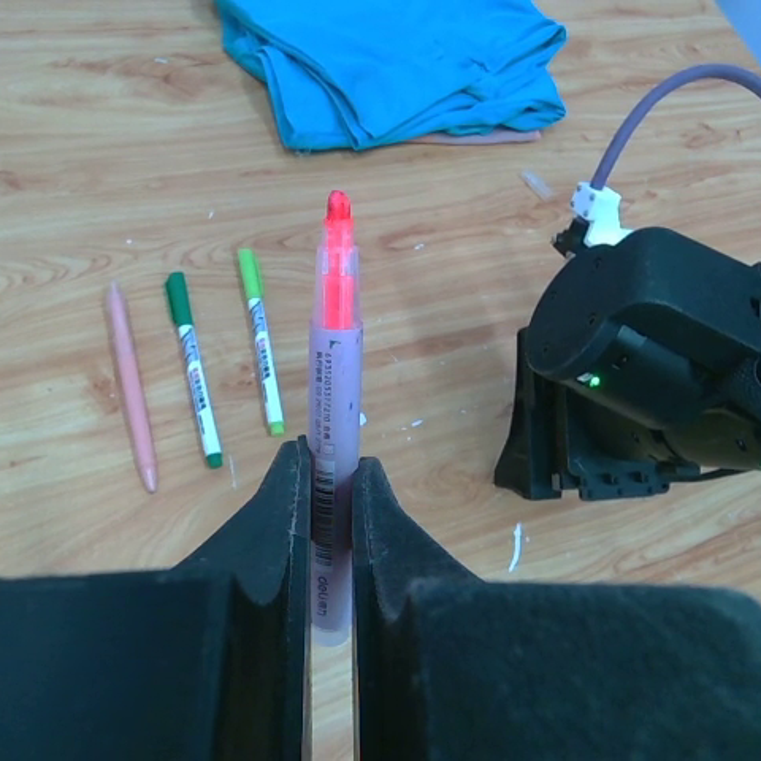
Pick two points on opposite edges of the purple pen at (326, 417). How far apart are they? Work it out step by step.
Real size ≈ 1.0 cm
Endpoints: (309, 417), (358, 418)
Size in pixels = √((358 - 309)² + (418 - 417)²) = 49 px
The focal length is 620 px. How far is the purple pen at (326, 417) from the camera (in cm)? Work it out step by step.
Distance = focal length · real size / size in pixels = 620 · 1.0 / 49 = 12.7 cm
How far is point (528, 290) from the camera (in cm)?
50.6
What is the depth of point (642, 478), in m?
0.344
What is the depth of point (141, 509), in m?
0.374
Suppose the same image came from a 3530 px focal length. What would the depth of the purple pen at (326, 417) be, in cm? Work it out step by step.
Distance = focal length · real size / size in pixels = 3530 · 1.0 / 49 = 72.0 cm
